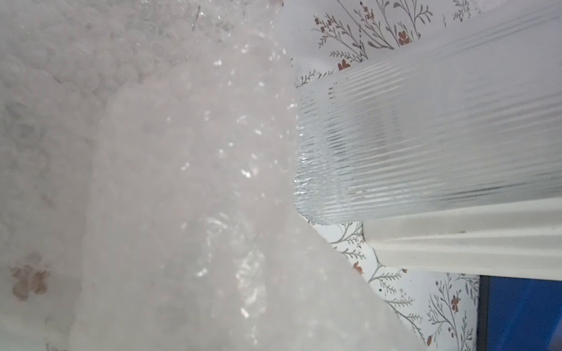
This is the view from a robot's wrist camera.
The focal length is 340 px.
Is point (137, 30) nearer to the point the photo was taken from than point (427, 210)? (yes/no)
yes

depth of point (73, 98)
about 12.6 cm

What is the depth separation between point (26, 126) and point (147, 18), the farther of the two?
about 4.2 cm

Camera-to-point (320, 189) range?
about 21.7 cm

What is the true 3D distance from point (137, 30) to point (560, 64)?
about 15.7 cm

what depth is point (560, 64) at
about 15.0 cm

